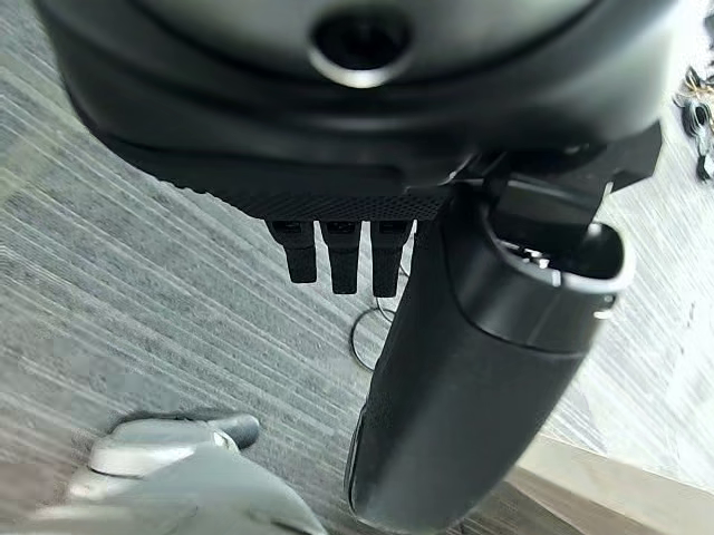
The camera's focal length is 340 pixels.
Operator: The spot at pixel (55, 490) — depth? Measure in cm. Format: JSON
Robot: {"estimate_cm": 45}
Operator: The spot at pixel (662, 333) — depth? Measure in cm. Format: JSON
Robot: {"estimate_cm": 113}
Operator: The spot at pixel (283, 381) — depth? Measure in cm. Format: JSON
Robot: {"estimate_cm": 58}
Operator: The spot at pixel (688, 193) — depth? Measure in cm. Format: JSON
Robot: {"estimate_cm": 121}
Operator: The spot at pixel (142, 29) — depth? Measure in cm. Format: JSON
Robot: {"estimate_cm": 4}
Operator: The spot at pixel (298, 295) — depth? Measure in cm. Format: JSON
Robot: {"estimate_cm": 60}
